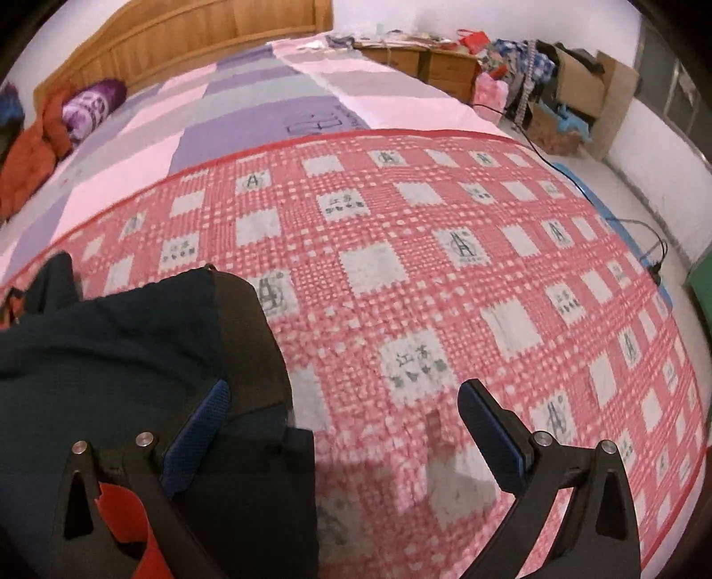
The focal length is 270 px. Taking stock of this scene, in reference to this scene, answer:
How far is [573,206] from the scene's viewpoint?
0.283 m

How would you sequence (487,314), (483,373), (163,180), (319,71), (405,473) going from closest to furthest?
1. (405,473)
2. (483,373)
3. (487,314)
4. (163,180)
5. (319,71)

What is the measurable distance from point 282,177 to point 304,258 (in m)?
0.126

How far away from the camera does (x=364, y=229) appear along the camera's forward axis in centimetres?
22.4

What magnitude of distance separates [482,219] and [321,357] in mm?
203

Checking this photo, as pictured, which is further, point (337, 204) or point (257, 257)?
point (337, 204)

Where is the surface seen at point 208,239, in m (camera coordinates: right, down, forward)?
(-0.130, -0.055, 0.225)

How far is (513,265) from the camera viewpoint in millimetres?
209

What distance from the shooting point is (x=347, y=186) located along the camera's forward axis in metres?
0.260

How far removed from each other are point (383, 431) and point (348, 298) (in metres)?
0.091

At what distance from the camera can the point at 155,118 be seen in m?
0.515

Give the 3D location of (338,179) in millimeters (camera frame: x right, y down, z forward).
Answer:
(-11, -125, 268)

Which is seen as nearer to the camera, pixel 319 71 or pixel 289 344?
pixel 289 344

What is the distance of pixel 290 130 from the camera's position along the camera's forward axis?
34.9cm

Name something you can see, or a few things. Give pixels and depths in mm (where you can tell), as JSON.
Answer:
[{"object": "blanket", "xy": [445, 249], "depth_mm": 213}, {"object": "orange jacket", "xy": [31, 147]}, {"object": "purple pillow", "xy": [91, 106]}, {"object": "garment", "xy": [124, 348]}, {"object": "wooden headboard", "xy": [187, 40]}]

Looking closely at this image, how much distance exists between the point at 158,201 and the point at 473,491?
1.364 feet

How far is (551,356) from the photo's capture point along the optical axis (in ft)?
0.524

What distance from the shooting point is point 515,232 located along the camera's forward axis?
0.235 meters
